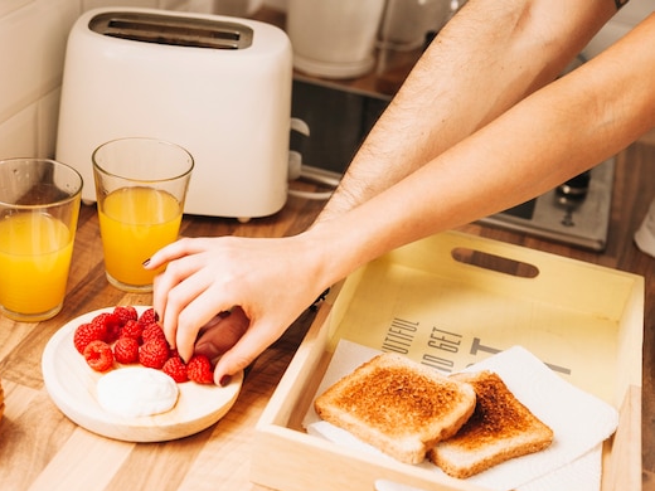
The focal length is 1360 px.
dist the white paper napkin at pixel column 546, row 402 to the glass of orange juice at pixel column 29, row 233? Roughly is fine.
44cm
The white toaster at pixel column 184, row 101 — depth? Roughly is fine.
125cm
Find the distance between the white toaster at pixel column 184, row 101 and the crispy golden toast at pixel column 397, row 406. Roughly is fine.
37cm
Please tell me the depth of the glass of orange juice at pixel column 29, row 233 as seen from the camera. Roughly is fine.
111cm
